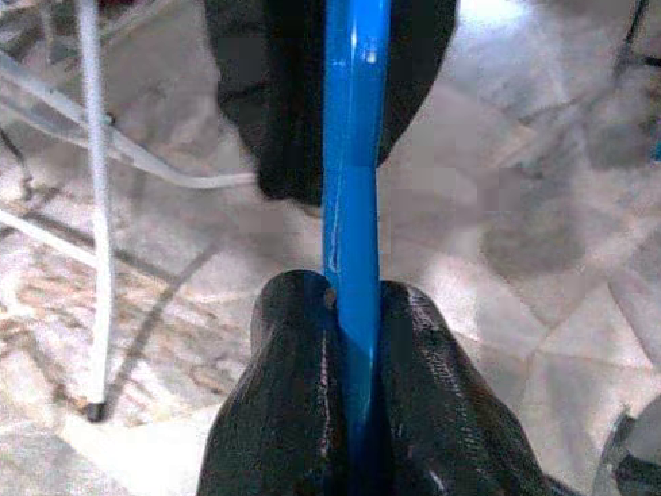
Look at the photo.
What's the range from the camera to point (392, 329)? Reply in plain English.
I'd estimate 7.6 cm.
distance point (514, 218) and point (392, 329)
Reply in plain English.
roughly 99.9 cm
Is point (129, 491) at less than 50 cm from the camera?
no
